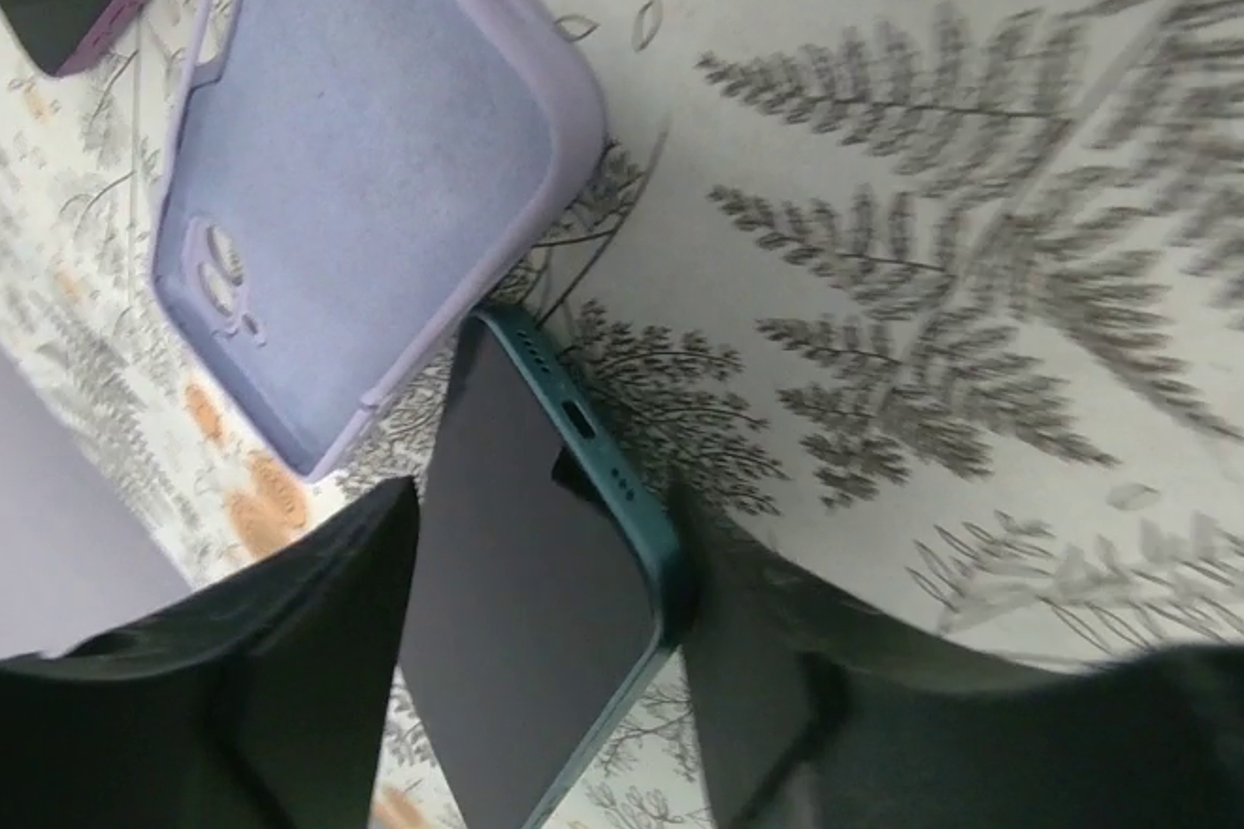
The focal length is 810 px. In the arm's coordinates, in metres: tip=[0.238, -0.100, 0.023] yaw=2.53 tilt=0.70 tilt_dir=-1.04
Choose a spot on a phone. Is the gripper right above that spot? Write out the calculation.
Phone: at (549, 603)
Spot straight below the gripper: (532, 506)
Gap right in the image ≈ 0.008 m
Gap up in the image ≈ -0.015 m
Image right, in the arm's axes = (cos(yaw), sin(yaw)) = (cos(2.53), sin(2.53)) = (-0.819, 0.574)
Image up, in the arm's axes = (-sin(yaw), cos(yaw)) = (-0.574, -0.819)
Move = gap right * image right + gap up * image up = 0.008 * (-0.819, 0.574) + (-0.015) * (-0.574, -0.819) = (0.002, 0.017) m
New position = tip + move = (0.238, -0.100) + (0.002, 0.017) = (0.240, -0.083) m
Length of the move = sqrt(0.002^2 + 0.017^2) = 0.017 m
Lined up (within 0.02 m)? 0.017 < 0.02, so yes
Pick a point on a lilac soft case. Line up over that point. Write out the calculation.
Lilac soft case: at (389, 136)
Spot straight below the gripper: (532, 506)
Gap right in the image ≈ -0.047 m
Gap up in the image ≈ 0.055 m
Image right, in the arm's axes = (cos(yaw), sin(yaw)) = (cos(2.53), sin(2.53)) = (-0.819, 0.574)
Image up, in the arm's axes = (-sin(yaw), cos(yaw)) = (-0.574, -0.819)
Move = gap right * image right + gap up * image up = -0.047 * (-0.819, 0.574) + 0.055 * (-0.574, -0.819) = (0.007, -0.072) m
New position = tip + move = (0.238, -0.100) + (0.007, -0.072) = (0.245, -0.172) m
Length of the move = sqrt(0.007^2 + (-0.072)^2) = 0.072 m
Lined up to begin with (within 0.02 m)? 0.072 >= 0.02, so no
